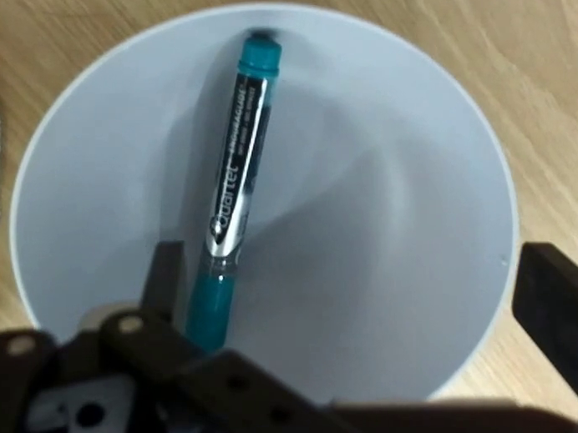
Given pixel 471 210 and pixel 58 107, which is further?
pixel 471 210

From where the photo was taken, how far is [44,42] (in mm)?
234

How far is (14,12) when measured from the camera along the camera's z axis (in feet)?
0.75

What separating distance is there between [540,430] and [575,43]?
0.658 ft

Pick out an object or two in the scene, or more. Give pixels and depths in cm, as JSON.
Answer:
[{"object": "marker", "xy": [235, 185], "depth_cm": 23.5}]

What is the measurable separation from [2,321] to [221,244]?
0.12 metres

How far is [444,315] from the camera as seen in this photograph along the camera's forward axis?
0.25 metres

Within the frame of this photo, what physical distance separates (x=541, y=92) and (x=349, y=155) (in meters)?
0.08

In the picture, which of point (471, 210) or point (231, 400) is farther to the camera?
point (471, 210)

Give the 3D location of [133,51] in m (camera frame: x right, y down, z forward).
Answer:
(-0.046, -0.049, 0.175)

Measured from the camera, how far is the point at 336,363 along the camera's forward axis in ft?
0.88

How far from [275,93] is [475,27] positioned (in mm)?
82

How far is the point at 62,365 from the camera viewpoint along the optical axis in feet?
0.36

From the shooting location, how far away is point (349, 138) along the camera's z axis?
0.835 feet

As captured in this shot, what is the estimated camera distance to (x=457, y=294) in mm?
244

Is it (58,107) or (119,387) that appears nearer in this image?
(119,387)

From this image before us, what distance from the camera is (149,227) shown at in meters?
0.26

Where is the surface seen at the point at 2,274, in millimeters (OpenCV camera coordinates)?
(-132, 27, 274)
